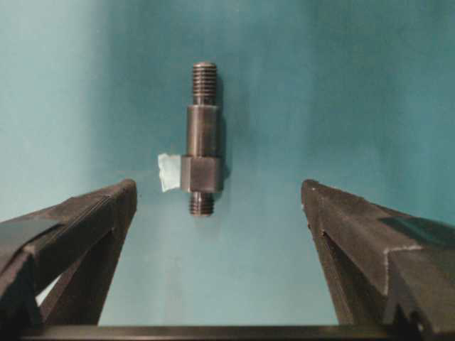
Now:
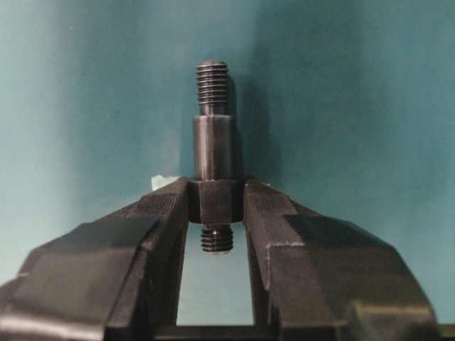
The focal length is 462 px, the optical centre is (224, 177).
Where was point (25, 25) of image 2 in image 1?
[61, 27]
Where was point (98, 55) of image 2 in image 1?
[119, 53]
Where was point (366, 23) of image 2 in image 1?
[335, 35]
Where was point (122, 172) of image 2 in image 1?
[134, 150]
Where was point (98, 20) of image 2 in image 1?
[120, 25]
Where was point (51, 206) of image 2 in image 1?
[74, 176]
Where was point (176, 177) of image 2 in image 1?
[178, 155]
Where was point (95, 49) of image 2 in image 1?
[117, 48]
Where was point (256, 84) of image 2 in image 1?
[246, 81]
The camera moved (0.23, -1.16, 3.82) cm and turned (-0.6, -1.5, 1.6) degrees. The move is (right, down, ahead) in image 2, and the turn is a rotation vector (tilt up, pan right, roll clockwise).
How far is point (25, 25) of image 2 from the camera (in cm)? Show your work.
Same point in image 1: (61, 27)
Lens distortion: small
Without the rotation = (61, 27) rotated by (0.6, 1.5, -1.6) degrees = (70, 27)
Shift in x = 70 - 25 = 45 px
Pixels from centre = 70 - 224 = -154 px
Depth = (focal length * move right - pixels from centre * move ahead) / shift = (462 * 0.23 - (-154) * 3.82) / 45 = (106.26 - (-588.28)) / 45 = 694.54 / 45 = 15.4 cm
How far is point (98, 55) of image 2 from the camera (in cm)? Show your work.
Same point in image 1: (119, 53)
Lens distortion: small
Without the rotation = (119, 53) rotated by (0.6, 1.5, -1.6) degrees = (128, 51)
Shift in x = 128 - 98 = 30 px
Pixels from centre = 128 - 224 = -96 px
Depth = (focal length * move right - pixels from centre * move ahead) / shift = (462 * 0.23 - (-96) * 3.82) / 30 = (106.26 - (-366.72)) / 30 = 472.98 / 30 = 15.8 cm
